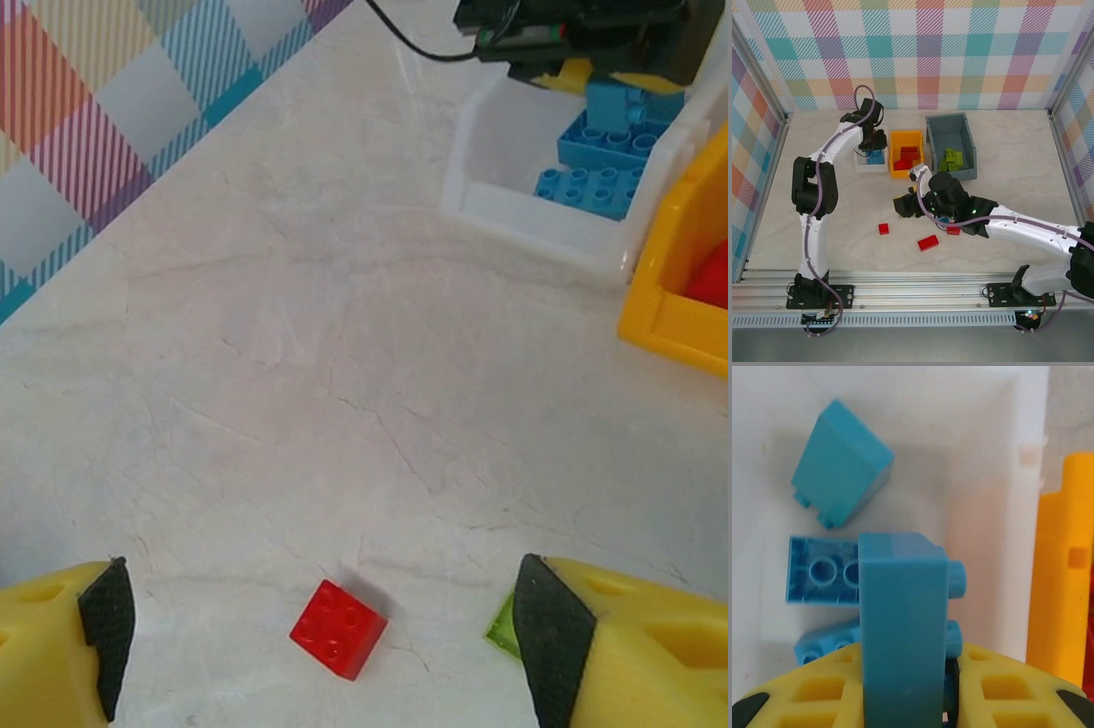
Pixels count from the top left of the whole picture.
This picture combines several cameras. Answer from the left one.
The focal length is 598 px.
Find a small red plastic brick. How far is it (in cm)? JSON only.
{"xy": [338, 627], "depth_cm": 27.1}
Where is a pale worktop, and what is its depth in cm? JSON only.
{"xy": [290, 349], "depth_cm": 39.8}
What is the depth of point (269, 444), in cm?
36.3
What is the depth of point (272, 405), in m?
0.378
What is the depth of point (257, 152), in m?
0.541
